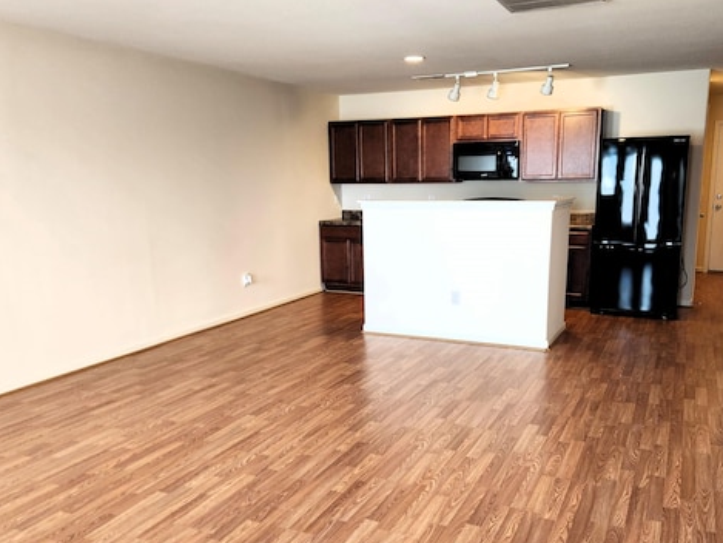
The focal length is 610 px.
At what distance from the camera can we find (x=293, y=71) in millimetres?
5913

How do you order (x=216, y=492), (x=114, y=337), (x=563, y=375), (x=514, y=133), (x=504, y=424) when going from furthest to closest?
(x=514, y=133), (x=114, y=337), (x=563, y=375), (x=504, y=424), (x=216, y=492)

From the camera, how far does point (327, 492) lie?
2.67m

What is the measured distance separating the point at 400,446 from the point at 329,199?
5101mm

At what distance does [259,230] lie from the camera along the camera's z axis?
6.54m

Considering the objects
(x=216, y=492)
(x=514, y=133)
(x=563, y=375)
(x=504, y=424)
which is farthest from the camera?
(x=514, y=133)

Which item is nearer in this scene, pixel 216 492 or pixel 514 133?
pixel 216 492

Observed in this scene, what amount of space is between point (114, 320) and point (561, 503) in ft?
12.2

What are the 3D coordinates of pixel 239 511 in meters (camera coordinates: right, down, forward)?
(-0.51, 1.00, 2.54)

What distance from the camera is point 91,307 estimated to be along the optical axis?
4717 mm

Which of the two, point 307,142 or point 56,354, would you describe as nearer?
point 56,354

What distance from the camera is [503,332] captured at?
496 centimetres

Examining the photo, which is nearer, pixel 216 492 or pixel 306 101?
pixel 216 492

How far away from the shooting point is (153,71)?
5.17 metres

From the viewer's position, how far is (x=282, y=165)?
6878mm

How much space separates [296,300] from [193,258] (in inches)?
67.3

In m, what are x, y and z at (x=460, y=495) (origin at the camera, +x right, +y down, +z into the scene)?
(0.43, 0.98, 2.60)

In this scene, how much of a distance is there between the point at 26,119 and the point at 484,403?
3.52 metres

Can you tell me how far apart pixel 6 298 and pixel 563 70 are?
5035 millimetres

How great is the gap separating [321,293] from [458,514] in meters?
5.18

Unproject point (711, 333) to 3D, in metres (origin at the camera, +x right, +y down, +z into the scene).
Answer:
(3.09, 0.55, 5.15)

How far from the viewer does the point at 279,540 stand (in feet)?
7.61

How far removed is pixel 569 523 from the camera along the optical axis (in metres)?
2.34
